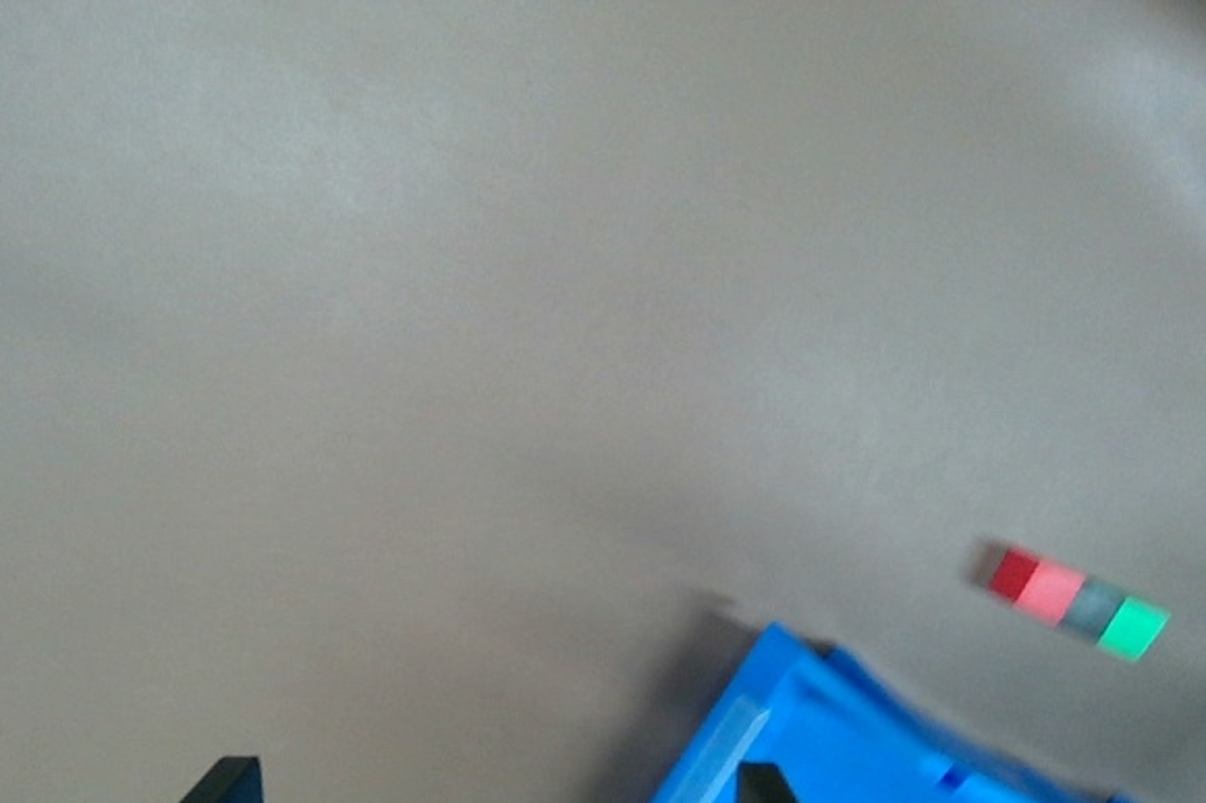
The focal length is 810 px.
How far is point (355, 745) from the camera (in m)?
0.559
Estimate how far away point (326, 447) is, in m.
0.511
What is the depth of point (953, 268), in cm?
51.0
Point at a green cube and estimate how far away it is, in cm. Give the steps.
Position in the image: (1134, 627)
Endpoints: (1115, 654), (1151, 604)
Apparent size = √((1151 - 1115)² + (654 - 604)²) = 62 px
True size ≈ 4.1 cm
Depth = focal length × true size / apparent size = 810 × 4.1 / 62 = 53.6 cm
